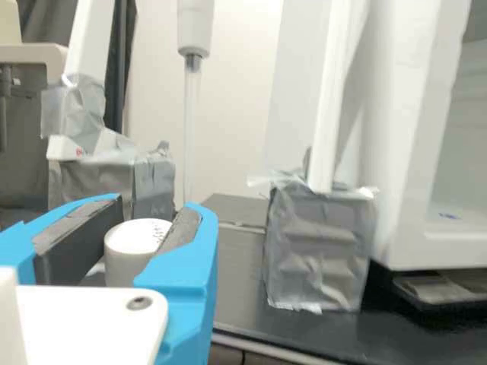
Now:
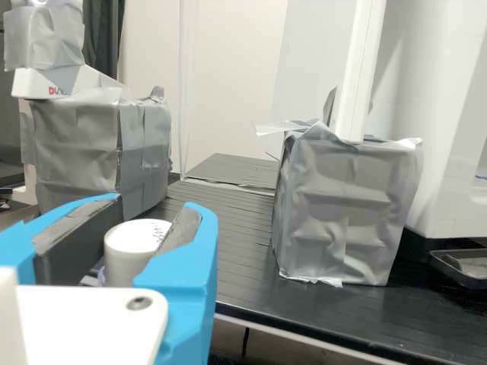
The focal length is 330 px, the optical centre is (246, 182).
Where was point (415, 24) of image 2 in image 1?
[370, 96]
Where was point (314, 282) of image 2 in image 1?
[298, 310]
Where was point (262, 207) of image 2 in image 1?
[254, 244]
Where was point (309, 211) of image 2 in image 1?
[290, 247]
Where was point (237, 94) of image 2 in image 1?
[232, 136]
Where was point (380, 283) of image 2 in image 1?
[353, 308]
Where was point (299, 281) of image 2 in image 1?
[285, 309]
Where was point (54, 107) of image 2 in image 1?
[80, 166]
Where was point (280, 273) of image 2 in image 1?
[269, 301]
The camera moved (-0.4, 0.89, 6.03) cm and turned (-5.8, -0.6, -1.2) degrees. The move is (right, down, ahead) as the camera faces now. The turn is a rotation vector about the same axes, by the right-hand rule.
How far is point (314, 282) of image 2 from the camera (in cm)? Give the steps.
Same point in image 1: (298, 310)
Lens distortion: small
With the camera's turn undone = (298, 310) rotated by (5.8, 0.6, 1.2) degrees = (297, 274)
Parallax in x = 297 - 314 = -17 px
Pixels from centre = 297 - 246 = 51 px
Depth = (focal length * move right - pixels from centre * move ahead) / parallax = (330 * (-0.4) - 51 * 6.03) / (-17) = (-132 - 307.53) / (-17) = -439.53 / (-17) = 25.9 cm
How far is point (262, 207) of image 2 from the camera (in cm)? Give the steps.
Same point in image 1: (254, 244)
Lens distortion: small
With the camera's turn undone = (254, 244) rotated by (5.8, 0.6, 1.2) degrees = (256, 210)
Parallax in x = 256 - 262 = -6 px, too small to triangulate
Estimated depth ~ 42.3 cm
